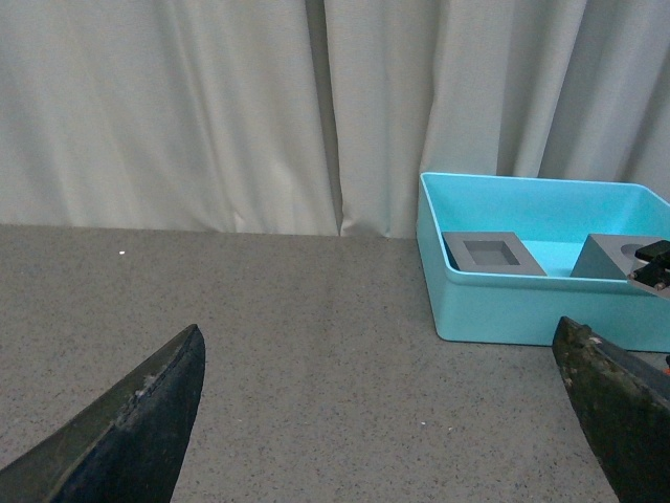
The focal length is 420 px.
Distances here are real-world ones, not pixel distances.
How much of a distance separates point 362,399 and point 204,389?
0.155m

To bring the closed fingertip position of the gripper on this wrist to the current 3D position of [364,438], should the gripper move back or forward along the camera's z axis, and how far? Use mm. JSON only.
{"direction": "forward", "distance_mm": 266}

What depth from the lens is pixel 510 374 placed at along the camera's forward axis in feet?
1.419

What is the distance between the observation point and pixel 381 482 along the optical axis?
0.336 meters

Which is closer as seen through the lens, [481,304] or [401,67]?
[481,304]

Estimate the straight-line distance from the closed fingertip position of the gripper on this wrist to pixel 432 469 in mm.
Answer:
300

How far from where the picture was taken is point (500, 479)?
0.341m

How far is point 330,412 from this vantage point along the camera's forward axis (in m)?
0.389

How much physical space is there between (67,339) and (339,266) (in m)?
0.338

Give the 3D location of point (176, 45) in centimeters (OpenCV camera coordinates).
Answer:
(-19.9, -26.7, 52.2)

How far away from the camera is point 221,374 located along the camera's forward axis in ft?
1.390

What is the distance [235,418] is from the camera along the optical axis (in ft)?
1.253

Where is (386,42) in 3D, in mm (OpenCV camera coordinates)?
(64, -261, 504)

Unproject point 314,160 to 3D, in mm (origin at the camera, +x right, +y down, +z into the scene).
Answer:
(-27, -134, 579)

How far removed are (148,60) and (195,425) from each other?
44.3 cm

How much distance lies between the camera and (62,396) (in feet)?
1.299

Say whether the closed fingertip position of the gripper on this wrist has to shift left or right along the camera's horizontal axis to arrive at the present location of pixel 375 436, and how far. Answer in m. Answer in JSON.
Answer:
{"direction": "right", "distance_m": 0.026}

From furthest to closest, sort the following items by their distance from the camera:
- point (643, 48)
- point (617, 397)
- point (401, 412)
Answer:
point (643, 48)
point (401, 412)
point (617, 397)

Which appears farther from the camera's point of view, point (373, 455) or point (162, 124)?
point (162, 124)

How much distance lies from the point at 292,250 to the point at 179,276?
0.161 m

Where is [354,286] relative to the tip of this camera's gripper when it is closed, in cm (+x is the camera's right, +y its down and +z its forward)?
(1.6, 1.9, 44.9)

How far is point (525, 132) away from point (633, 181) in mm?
219

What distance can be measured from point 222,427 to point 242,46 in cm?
43.5

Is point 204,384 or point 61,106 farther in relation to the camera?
point 61,106

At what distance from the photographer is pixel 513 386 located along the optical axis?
0.421 m

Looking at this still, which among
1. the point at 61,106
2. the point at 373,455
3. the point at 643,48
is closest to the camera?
the point at 373,455

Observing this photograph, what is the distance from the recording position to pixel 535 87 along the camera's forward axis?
535 mm
